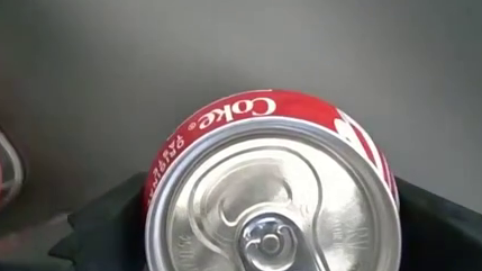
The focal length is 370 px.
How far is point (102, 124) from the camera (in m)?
0.239
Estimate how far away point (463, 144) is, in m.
0.229
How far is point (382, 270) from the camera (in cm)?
7.6
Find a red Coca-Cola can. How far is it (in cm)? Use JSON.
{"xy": [272, 241], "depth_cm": 7.4}
